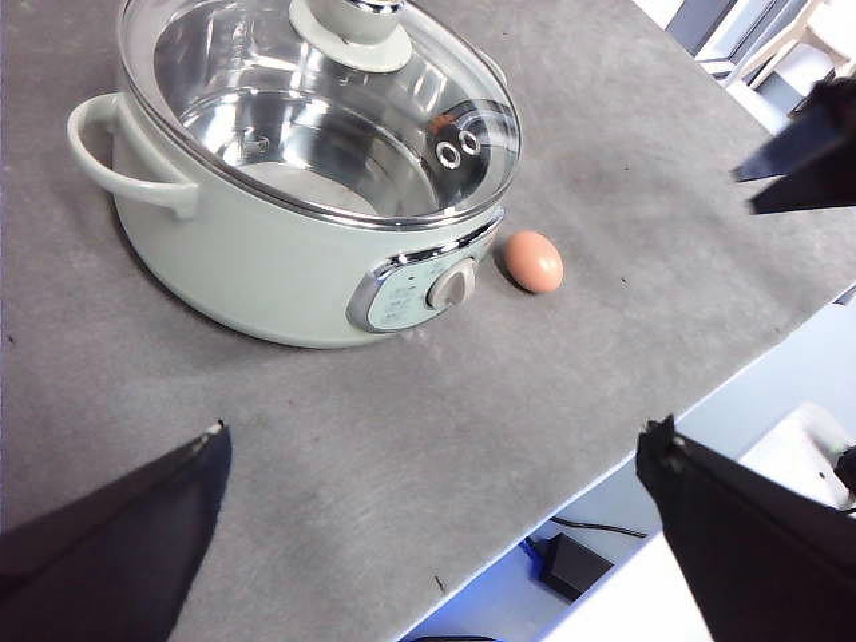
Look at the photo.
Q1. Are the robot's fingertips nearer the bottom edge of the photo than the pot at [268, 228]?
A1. yes

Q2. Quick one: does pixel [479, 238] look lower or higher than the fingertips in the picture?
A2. higher

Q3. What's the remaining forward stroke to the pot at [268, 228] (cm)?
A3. 18.0 cm

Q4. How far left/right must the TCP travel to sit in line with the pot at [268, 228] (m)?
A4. 0.083 m left

